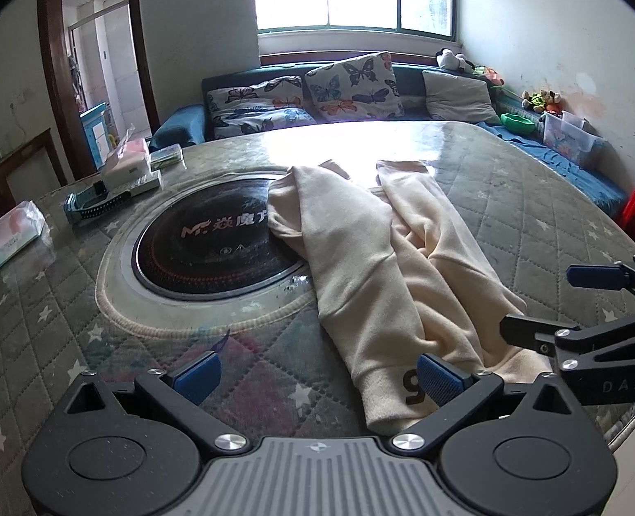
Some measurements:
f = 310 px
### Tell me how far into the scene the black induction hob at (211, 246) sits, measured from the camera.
about 0.31 m

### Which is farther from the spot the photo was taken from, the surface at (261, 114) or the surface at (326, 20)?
the surface at (326, 20)

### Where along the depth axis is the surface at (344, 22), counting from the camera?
about 2.26 m

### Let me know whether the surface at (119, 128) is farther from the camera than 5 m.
nope

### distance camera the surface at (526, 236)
about 0.30 m

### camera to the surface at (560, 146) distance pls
about 1.47 m

